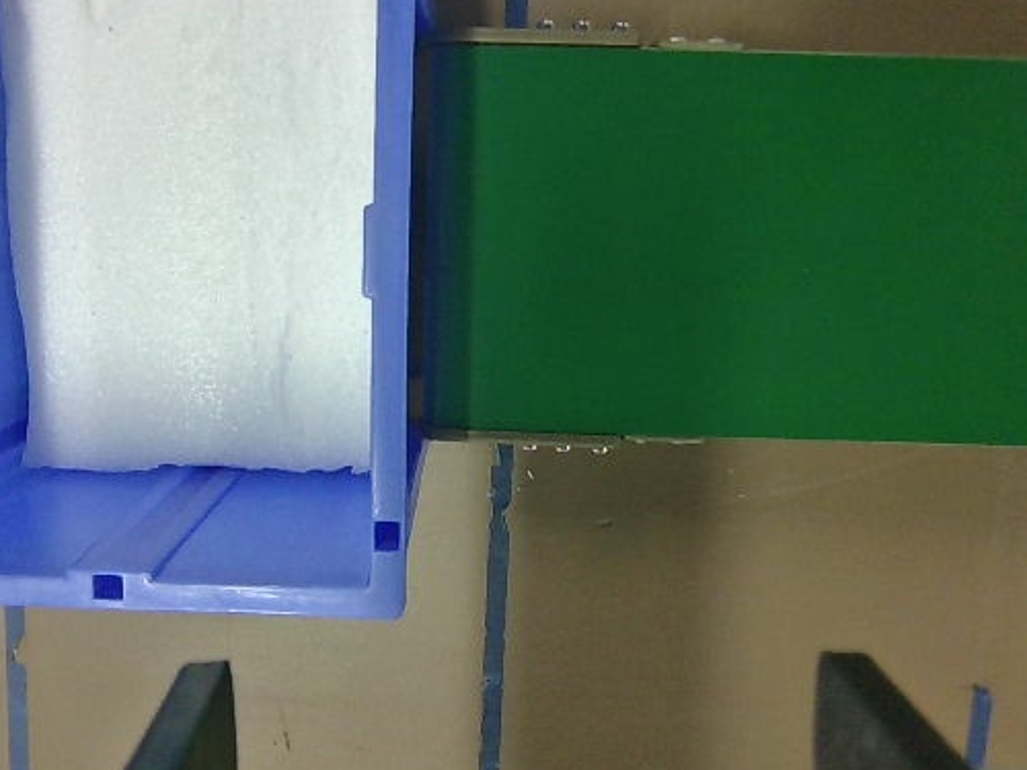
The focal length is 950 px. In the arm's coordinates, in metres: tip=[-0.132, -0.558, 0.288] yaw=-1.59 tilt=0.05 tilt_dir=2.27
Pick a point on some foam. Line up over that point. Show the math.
Foam: at (187, 7)
Going straight down, the gripper lands at: (496, 409)
Gap right in the image ≈ -0.127 m
Gap up in the image ≈ 0.162 m
Image right, in the arm's axes = (cos(yaw), sin(yaw)) = (cos(-1.59), sin(-1.59)) = (-0.019, -1.000)
Image up, in the arm's axes = (-sin(yaw), cos(yaw)) = (1.000, -0.019)
Move = gap right * image right + gap up * image up = -0.127 * (-0.019, -1.000) + 0.162 * (1.000, -0.019) = (0.164, 0.124) m
New position = tip + move = (-0.132, -0.558) + (0.164, 0.124) = (0.032, -0.434) m
Distance to move = sqrt(0.164^2 + 0.124^2) = 0.206 m
Already lined up (within 0.02 m)? 0.206 >= 0.02, so no
